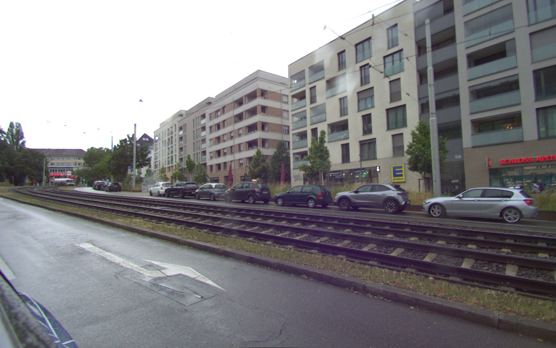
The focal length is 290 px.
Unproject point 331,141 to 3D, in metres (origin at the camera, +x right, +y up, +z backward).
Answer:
(7.46, 3.93, -37.28)

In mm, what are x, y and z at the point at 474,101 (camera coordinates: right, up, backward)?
(17287, 6008, -24843)

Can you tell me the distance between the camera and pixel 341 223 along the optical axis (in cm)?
1092

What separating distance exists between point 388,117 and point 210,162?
4335 centimetres

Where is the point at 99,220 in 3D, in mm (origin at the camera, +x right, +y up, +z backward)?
(-6042, -1608, -10000)

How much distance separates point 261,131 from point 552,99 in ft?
122

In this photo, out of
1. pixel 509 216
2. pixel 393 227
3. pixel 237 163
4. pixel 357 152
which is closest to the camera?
pixel 393 227

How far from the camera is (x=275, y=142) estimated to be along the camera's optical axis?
52436 millimetres

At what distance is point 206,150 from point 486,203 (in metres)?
60.3

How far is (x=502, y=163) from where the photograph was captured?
23.2 m

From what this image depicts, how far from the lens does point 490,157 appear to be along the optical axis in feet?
78.0

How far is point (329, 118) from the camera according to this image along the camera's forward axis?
3765 centimetres

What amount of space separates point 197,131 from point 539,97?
207 feet

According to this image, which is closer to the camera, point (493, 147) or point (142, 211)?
point (142, 211)

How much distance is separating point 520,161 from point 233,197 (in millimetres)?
22312

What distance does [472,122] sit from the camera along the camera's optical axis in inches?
994

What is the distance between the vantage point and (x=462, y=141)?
25651 millimetres

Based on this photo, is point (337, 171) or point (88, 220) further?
point (337, 171)

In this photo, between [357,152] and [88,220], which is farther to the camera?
[357,152]

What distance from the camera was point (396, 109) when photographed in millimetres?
30858

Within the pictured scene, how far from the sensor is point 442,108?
27.0 m

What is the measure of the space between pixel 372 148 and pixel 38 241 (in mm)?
31438

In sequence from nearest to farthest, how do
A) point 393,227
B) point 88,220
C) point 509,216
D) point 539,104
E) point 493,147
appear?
point 393,227 → point 88,220 → point 509,216 → point 539,104 → point 493,147
